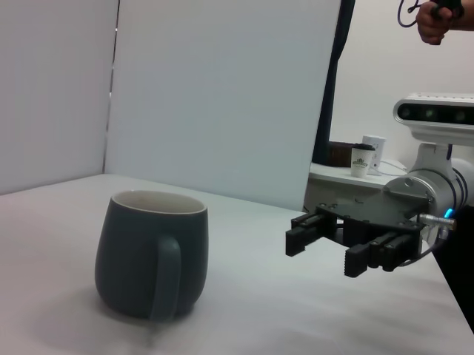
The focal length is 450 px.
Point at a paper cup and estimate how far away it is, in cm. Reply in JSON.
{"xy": [361, 158], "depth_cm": 192.6}
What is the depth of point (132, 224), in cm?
38.2
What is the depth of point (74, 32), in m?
0.785
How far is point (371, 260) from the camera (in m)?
0.335
